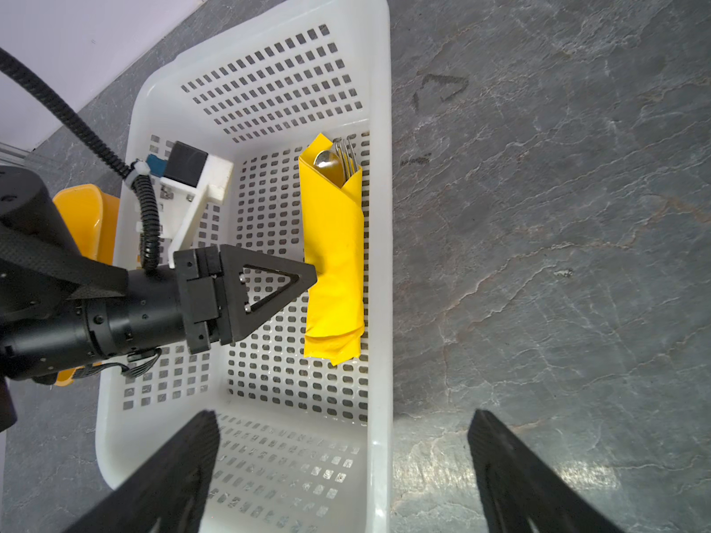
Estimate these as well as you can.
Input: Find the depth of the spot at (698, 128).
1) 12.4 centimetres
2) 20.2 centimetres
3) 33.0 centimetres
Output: 2
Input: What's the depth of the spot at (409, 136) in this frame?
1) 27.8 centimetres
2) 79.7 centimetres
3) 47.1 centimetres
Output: 1
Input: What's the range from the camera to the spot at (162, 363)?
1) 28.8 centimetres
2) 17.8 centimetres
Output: 1
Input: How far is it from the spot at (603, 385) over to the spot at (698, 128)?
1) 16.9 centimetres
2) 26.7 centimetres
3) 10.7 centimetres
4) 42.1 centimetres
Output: 1
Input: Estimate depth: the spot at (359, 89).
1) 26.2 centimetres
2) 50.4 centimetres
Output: 1
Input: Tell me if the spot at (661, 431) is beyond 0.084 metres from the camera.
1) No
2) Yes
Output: 2
